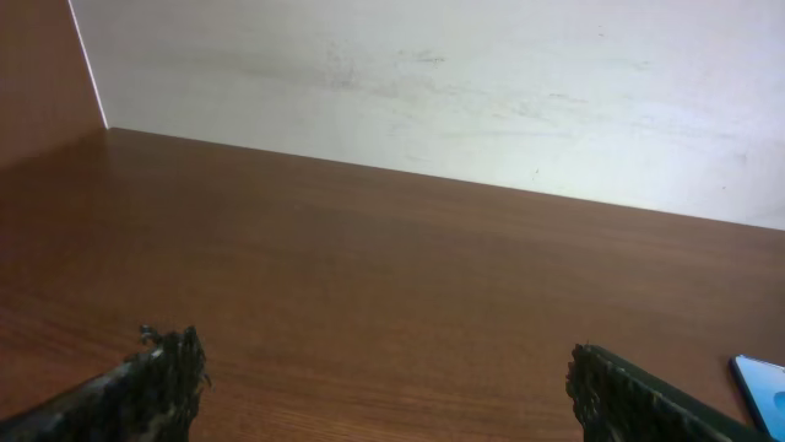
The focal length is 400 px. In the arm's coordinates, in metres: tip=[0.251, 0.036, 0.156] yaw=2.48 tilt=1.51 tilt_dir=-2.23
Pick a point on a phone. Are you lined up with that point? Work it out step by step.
Phone: at (758, 375)
Where the gripper would land, going straight down: below the image
Gap right in the image ≈ 0.318 m
Gap up in the image ≈ 0.158 m
Image right, in the arm's axes = (cos(yaw), sin(yaw)) = (cos(2.48), sin(2.48)) = (-0.789, 0.614)
Image up, in the arm's axes = (-sin(yaw), cos(yaw)) = (-0.614, -0.789)
Move = gap right × image right + gap up × image up = 0.318 × (-0.789, 0.614) + 0.158 × (-0.614, -0.789) = (-0.348, 0.071) m
Target = tip + move = (0.251, 0.036) + (-0.348, 0.071) = (-0.097, 0.107) m
Length of the move = √((-0.348)² + 0.071²) = 0.355 m
Lined up (within 0.02 m)? 0.355 ≥ 0.02, so no
